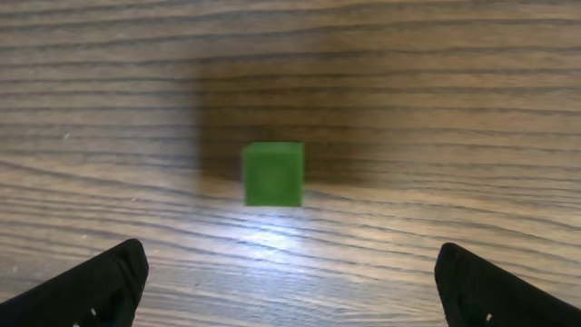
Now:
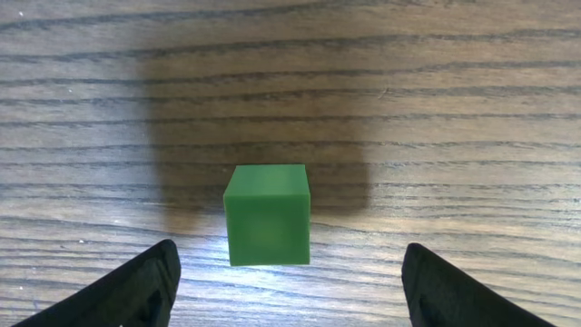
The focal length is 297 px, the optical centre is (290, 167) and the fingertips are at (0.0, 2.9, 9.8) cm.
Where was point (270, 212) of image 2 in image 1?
[275, 163]
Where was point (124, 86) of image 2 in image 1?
[178, 83]
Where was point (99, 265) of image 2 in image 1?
[143, 220]
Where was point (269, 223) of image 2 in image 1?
[274, 172]
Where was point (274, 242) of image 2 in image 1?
[276, 188]
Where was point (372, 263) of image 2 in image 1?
[357, 228]
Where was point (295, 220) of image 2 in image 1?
[291, 170]
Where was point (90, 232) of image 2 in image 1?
[141, 192]
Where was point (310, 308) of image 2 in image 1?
[306, 267]
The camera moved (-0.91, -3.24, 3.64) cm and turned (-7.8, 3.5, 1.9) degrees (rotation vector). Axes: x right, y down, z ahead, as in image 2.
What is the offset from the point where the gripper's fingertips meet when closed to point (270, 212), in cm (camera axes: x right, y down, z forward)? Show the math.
Match in image 1: (275, 163)
Lens distortion: small
With the camera's turn undone = (275, 163) rotated by (7.8, -3.5, -1.9) degrees = (256, 123)
Shift in y = 123 − 212 = -89 px
Pixels from centre = 123 − 167 = -44 px
Depth = (focal length × move down − pixels from centre × move ahead) / shift = (297 × (-3.24) − (-44) × 3.64) / (-89) = (-962.28 − (-160.16)) / (-89) = -802.12 / (-89) = 9.0 cm
Right of the camera = (x − centre x) × depth / focal length = (270 − 290) × 9.0 / 297 = -0.6 cm
Down from the camera = (y − centre y) × depth / focal length = (212 − 167) × 9.0 / 297 = 1.4 cm
Offset = (right, down, depth) − fingertips = (-0.6, 1.4, 9.0) − (0.0, 2.9, 9.8) = (-0.6, -1.5, -0.8) cm
Would the fingertips close on that exact spot? maybe
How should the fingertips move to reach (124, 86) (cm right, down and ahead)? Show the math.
Match in image 1: (178, 83)
Lens distortion: small
With the camera's turn undone = (178, 83) rotated by (7.8, -3.5, -1.9) degrees = (147, 39)
Shift in y = 39 − 86 = -47 px
Pixels from centre = 39 − 167 = -128 px
Depth = (focal length × move down − pixels from centre × move ahead) / shift = (297 × (-3.24) − (-128) × 3.64) / (-47) = (-962.28 − (-465.92)) / (-47) = -496.36 / (-47) = 10.6 cm
Right of the camera = (x − centre x) × depth / focal length = (124 − 290) × 10.6 / 297 = -5.9 cm
Down from the camera = (y − centre y) × depth / focal length = (86 − 167) × 10.6 / 297 = -2.9 cm
Offset = (right, down, depth) − fingertips = (-5.9, -2.9, 10.6) − (0.0, 2.9, 9.8) = (-5.9, -5.8, 0.8) cm
Would the fingertips close on that exact spot? no
